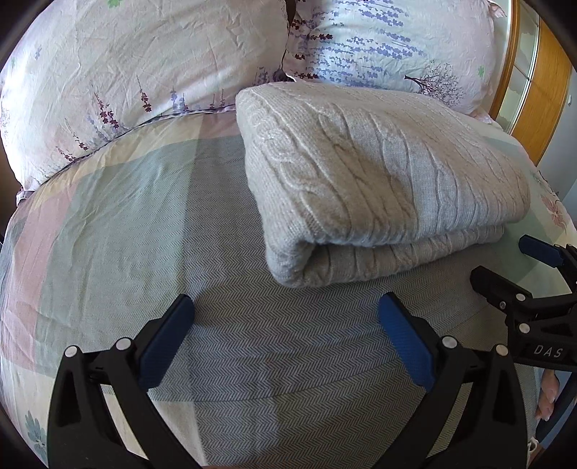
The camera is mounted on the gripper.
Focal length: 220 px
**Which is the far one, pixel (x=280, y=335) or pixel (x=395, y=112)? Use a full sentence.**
Looking at pixel (x=280, y=335) and pixel (x=395, y=112), the one further back is pixel (x=395, y=112).

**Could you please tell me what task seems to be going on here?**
Folding or arranging fabric on a bed

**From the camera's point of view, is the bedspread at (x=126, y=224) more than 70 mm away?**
yes

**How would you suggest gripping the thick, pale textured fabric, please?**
Pinch a loose edge gently

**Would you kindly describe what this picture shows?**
A folded, cream-coloured textured fabric item lies on a bed with a multicoloured cover and floral pillows, with black gripper parts in the foreground.

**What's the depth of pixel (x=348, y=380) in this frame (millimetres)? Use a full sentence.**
Pixel (x=348, y=380) lies at roughly 85 mm from the camera.

